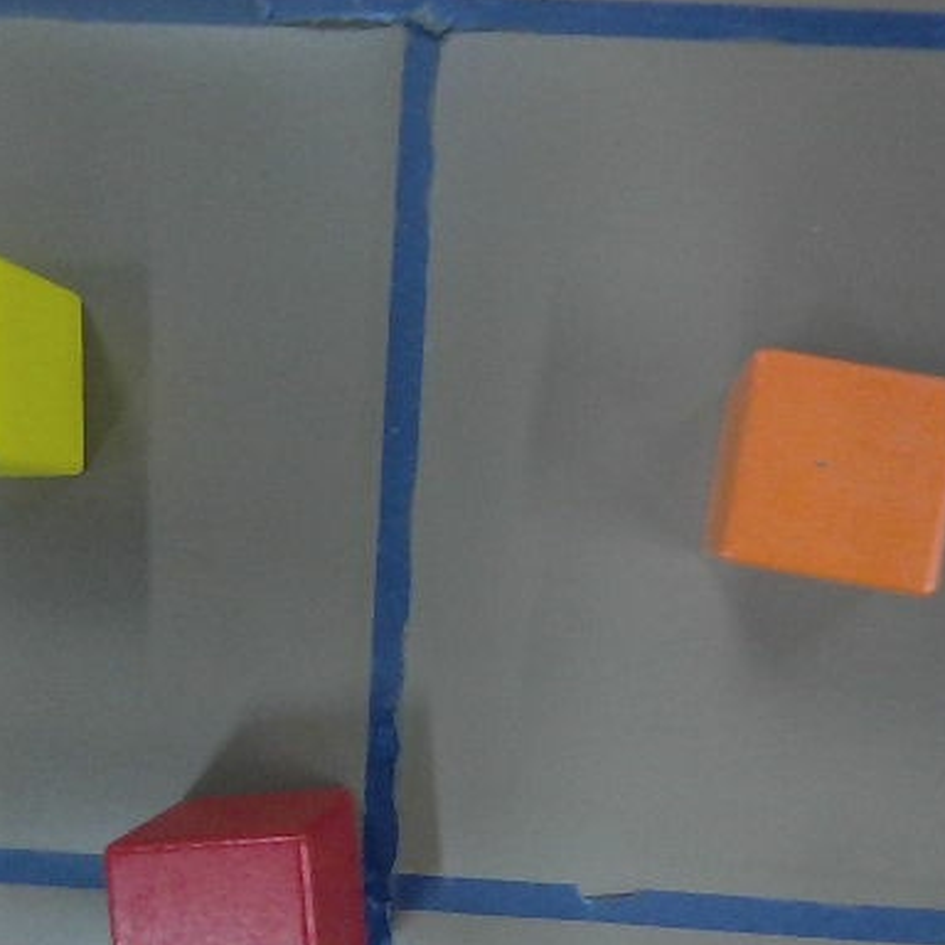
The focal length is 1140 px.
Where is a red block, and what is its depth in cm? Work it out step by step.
Location: (232, 884)
Opposite edges: (113, 927), (363, 910)
Size in the image = sqrt((363 - 113)**2 + (927 - 910)**2) = 251 px
Physical size ~ 6.3 cm
Depth = focal length * physical size / size in the image = 1140 * 6.3 / 251 = 28.6 cm
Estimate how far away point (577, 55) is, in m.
0.302
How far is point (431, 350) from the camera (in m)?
0.306
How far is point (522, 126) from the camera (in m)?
0.304
